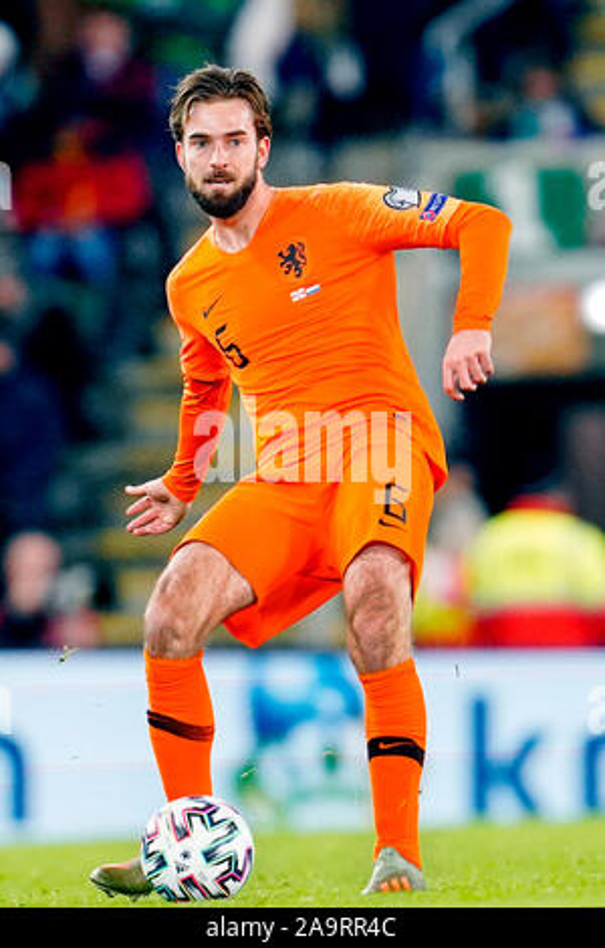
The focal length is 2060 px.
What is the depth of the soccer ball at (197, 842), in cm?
548.0
